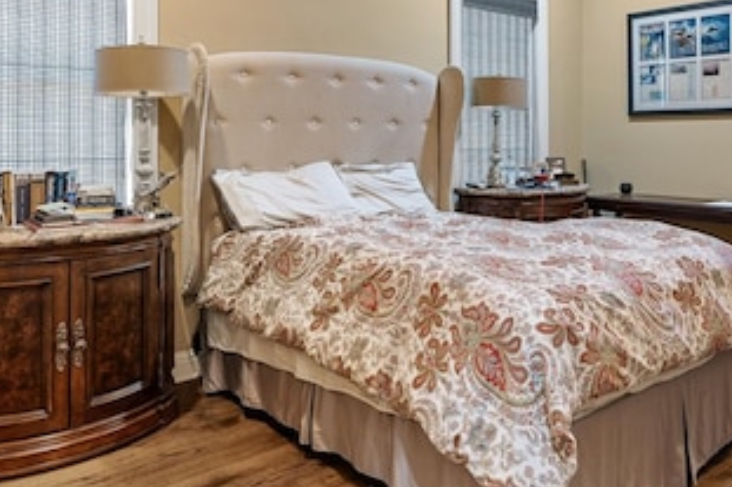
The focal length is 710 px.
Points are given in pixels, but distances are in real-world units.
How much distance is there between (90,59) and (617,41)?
3809 mm

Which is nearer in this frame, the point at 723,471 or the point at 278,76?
the point at 723,471

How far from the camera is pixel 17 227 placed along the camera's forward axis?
2.80m

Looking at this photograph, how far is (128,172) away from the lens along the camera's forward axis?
3402 millimetres

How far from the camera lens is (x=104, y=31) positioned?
3290 millimetres

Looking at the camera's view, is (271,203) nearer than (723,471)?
No

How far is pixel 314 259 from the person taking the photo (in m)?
2.82

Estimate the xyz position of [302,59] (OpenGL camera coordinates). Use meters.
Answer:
(-0.34, 0.99, -3.71)

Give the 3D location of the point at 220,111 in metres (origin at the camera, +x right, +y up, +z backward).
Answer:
(-0.71, 0.66, -3.49)

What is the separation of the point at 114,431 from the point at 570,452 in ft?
5.87

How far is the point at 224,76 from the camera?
11.4ft

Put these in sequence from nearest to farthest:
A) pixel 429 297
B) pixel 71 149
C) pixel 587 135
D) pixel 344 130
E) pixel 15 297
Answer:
pixel 429 297
pixel 15 297
pixel 71 149
pixel 344 130
pixel 587 135

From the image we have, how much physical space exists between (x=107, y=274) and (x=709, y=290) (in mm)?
2201

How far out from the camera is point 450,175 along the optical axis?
440 centimetres

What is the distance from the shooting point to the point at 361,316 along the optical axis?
249 cm

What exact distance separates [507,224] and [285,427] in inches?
50.5

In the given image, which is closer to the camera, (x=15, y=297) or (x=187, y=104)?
(x=15, y=297)

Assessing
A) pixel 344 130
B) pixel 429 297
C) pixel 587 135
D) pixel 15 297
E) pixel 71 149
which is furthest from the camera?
pixel 587 135

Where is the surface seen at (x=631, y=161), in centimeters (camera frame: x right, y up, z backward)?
(203, 63, -523)

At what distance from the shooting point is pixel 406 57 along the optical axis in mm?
4369

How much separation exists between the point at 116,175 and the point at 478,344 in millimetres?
2111

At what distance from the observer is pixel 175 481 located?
106 inches

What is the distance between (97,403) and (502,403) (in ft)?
5.43
